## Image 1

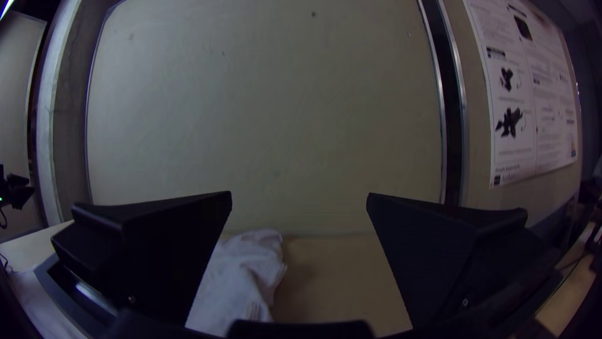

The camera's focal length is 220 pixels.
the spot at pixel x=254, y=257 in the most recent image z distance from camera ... 0.388 metres.
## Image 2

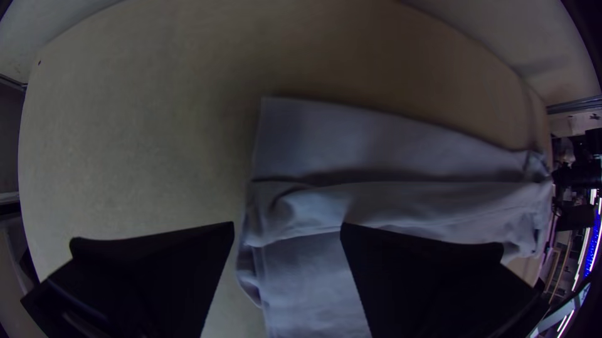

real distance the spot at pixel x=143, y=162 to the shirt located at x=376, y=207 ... 0.158 metres.
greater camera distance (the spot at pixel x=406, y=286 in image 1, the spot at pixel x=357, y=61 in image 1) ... The spot at pixel x=357, y=61 in image 1.
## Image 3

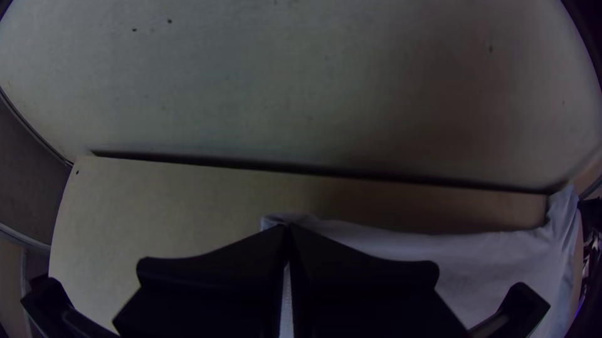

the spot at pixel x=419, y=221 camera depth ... 0.173 metres.
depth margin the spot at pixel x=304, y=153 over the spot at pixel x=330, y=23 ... 0.106 metres.
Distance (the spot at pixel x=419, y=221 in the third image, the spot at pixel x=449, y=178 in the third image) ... 0.081 metres.
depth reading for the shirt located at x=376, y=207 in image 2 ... 0.130 metres.
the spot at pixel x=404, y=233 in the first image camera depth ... 0.072 metres.
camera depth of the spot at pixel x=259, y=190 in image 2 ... 0.129 metres.
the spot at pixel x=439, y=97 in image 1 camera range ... 0.538 metres.
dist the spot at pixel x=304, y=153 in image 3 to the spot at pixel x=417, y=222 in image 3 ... 0.127 metres.
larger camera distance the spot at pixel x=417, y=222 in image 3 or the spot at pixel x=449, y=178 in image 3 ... The spot at pixel x=449, y=178 in image 3.
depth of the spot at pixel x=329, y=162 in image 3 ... 0.208 metres.
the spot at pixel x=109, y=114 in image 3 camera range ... 0.167 metres.
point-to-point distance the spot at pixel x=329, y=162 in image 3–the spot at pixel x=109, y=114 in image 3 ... 0.241 metres.
